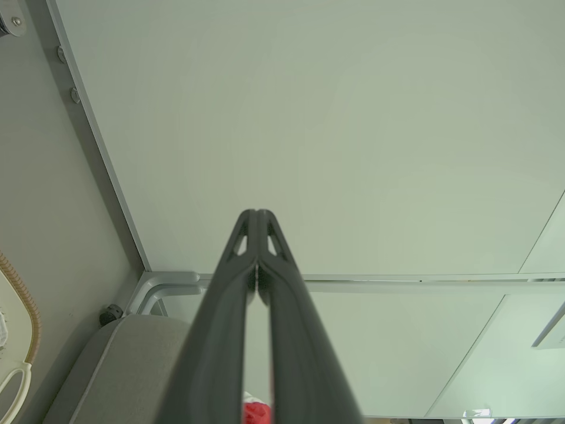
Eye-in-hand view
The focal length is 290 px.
distance from camera to the spot at (x=235, y=145)? Answer in a sentence.
The camera is separated from the spot at (x=235, y=145) by 65.7 cm.
depth from camera for the spot at (x=547, y=41)
Answer in a sentence.
The spot at (x=547, y=41) has a depth from the camera of 54.0 cm.
Which is further off, the spot at (x=449, y=208) or the spot at (x=112, y=391)? Answer in a sentence.
Seen from the camera, of the spot at (x=449, y=208) and the spot at (x=112, y=391) the further one is the spot at (x=449, y=208).
